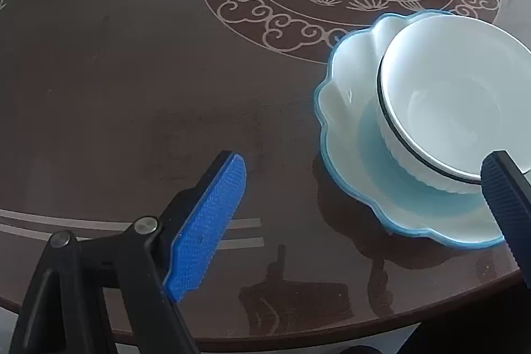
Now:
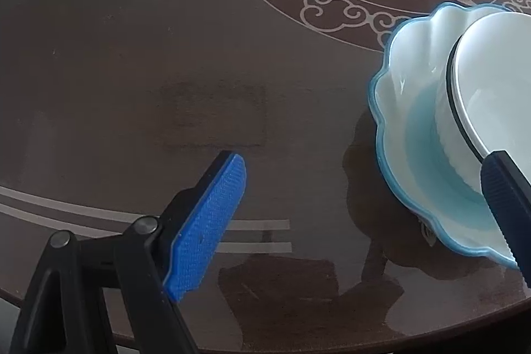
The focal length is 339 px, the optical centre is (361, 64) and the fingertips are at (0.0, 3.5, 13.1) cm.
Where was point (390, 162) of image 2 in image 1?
[335, 163]
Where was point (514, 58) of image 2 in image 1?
[449, 57]
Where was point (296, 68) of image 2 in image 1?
[260, 87]
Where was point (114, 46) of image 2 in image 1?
[103, 80]
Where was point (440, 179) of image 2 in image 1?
[393, 175]
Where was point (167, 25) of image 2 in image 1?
[148, 57]
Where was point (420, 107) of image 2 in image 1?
[370, 112]
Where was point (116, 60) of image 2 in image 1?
[106, 93]
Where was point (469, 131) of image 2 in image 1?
[399, 129]
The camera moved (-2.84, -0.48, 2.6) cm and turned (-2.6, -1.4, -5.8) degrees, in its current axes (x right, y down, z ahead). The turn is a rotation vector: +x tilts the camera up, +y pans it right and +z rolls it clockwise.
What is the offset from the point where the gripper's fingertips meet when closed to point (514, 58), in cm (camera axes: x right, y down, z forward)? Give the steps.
Match in image 1: (449, 57)
Lens distortion: too large to triangulate
Estimated depth ≈ 19.4 cm
Right of the camera ≈ 9.4 cm
Down from the camera ≈ -0.4 cm
Offset = (right, down, depth) - fingertips = (9.4, -0.4, 19.4) - (0.0, 3.5, 13.1) = (9.4, -3.9, 6.3) cm
Would the fingertips close on that exact spot? no
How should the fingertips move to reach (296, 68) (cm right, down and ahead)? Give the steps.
Match in image 1: (260, 87)
Lens distortion: too large to triangulate
Estimated depth ≈ 23.5 cm
Right of the camera = (x - centre x) · depth / focal length = (296 - 361) · 23.5 / 339 = -4.5 cm
Down from the camera = (y - centre y) · depth / focal length = (68 - 64) · 23.5 / 339 = 0.3 cm
Offset = (right, down, depth) - fingertips = (-4.5, 0.3, 23.5) - (0.0, 3.5, 13.1) = (-4.5, -3.2, 10.4) cm
Would the fingertips close on that exact spot? no
